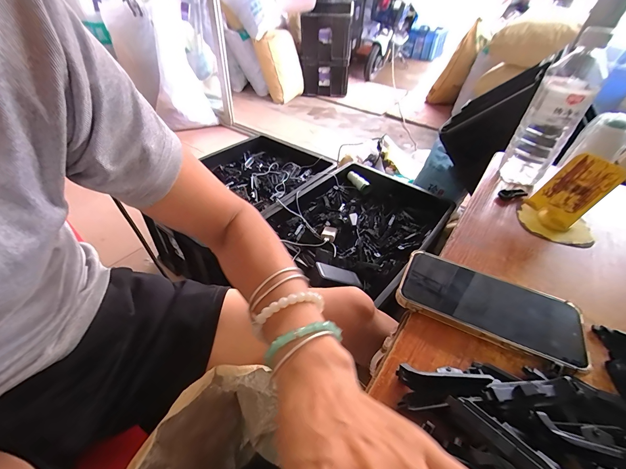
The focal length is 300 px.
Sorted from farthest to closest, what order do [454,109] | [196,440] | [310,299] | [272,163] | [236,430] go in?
[454,109] → [272,163] → [236,430] → [196,440] → [310,299]

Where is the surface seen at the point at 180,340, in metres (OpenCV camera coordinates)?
(-0.160, 0.129, 0.358)

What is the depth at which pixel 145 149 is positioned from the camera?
0.218 metres

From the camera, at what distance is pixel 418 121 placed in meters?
2.387

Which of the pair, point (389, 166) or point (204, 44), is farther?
point (204, 44)

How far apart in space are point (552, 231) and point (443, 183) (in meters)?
0.683

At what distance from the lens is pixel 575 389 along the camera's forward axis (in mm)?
226

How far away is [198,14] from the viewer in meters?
2.083

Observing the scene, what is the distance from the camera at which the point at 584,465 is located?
0.595 ft

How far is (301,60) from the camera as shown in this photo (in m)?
2.549

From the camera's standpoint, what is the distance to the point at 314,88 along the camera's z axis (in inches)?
103.03

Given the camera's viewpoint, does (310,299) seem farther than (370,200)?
No

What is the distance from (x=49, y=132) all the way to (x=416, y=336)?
1.023 ft

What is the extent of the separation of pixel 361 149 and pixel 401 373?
1.196 metres

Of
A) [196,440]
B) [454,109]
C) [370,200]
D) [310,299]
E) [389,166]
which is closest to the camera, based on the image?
[310,299]

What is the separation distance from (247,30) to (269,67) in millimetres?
309

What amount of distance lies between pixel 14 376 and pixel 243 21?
2802mm

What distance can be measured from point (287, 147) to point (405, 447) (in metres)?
1.158

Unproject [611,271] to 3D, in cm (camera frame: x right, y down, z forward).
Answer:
(36.1, 4.5, 35.9)

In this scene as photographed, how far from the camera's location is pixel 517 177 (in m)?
0.528

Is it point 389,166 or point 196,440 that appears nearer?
point 196,440

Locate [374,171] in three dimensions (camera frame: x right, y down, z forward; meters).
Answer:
(0.228, -0.234, 1.092)

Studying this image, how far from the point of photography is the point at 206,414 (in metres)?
0.306
